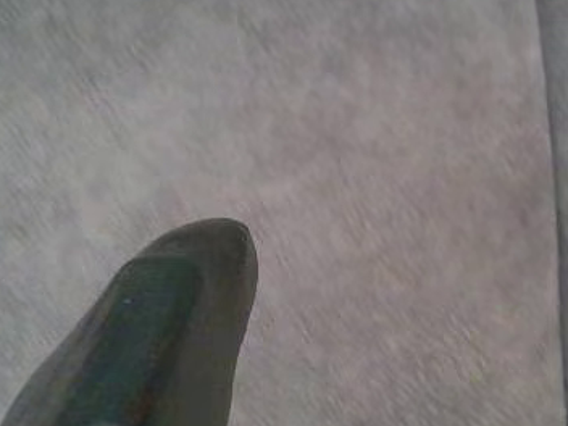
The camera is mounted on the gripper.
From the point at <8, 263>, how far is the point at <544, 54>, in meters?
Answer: 0.229
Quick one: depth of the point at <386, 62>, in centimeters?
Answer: 25.9
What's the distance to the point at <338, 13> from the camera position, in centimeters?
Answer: 26.3
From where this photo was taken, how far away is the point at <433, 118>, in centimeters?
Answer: 25.5
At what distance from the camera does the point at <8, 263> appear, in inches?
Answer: 10.2
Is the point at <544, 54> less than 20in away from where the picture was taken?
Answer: yes
